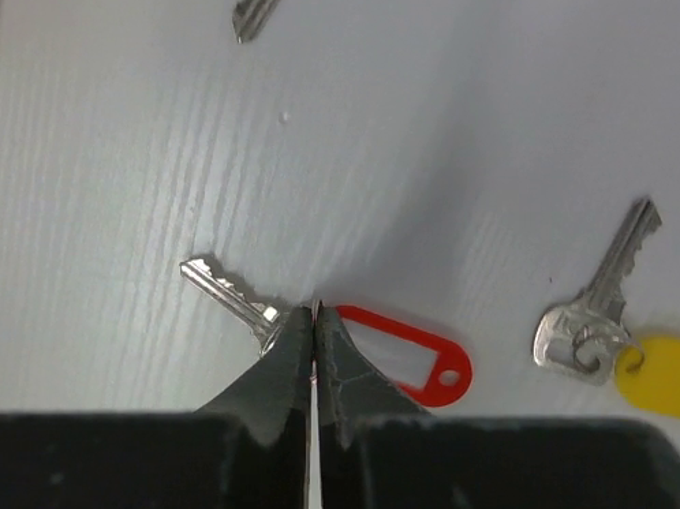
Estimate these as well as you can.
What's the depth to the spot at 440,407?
Around 0.16 metres
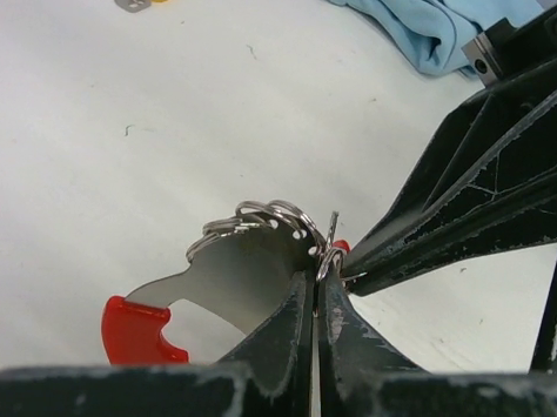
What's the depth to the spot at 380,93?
Around 0.41 metres
